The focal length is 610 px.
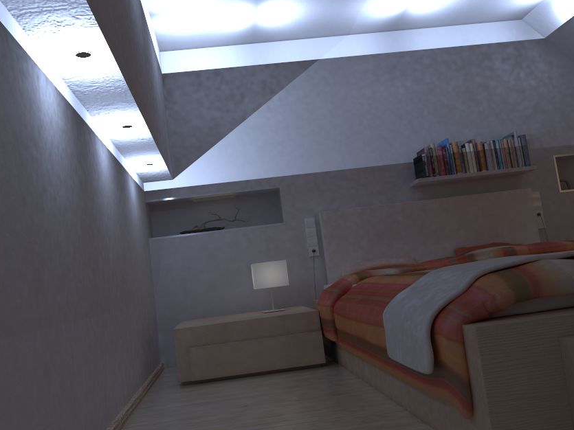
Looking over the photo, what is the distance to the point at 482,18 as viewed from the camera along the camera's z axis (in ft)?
15.9

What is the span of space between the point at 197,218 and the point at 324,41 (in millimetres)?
1726

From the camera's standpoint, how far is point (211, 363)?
11.5 feet

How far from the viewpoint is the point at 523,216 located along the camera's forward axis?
4.70m

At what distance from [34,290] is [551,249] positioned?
298cm

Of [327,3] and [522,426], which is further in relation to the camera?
[327,3]

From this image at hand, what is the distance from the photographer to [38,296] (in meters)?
1.67

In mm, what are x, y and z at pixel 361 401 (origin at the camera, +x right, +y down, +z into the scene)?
(308, 769, 2536)

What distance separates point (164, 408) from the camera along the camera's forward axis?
9.48 feet

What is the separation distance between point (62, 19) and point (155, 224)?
3126 millimetres

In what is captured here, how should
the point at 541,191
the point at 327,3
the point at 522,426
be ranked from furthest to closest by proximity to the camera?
1. the point at 541,191
2. the point at 327,3
3. the point at 522,426

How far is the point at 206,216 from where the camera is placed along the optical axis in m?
4.86

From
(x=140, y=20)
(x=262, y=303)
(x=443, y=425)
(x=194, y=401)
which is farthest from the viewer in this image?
(x=262, y=303)

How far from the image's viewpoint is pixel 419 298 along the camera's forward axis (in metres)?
2.00

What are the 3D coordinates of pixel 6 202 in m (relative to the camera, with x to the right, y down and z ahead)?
(-0.70, -0.03, 1.50)

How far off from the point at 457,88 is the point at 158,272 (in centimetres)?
274

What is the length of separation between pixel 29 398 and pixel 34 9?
106cm

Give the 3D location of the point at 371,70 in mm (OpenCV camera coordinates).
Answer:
(667, -1144, 4821)

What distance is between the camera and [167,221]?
4817 mm

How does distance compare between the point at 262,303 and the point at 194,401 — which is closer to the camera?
the point at 194,401

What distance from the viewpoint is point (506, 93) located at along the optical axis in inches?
193

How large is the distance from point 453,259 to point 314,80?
76.0 inches

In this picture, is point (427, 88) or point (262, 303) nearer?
point (262, 303)
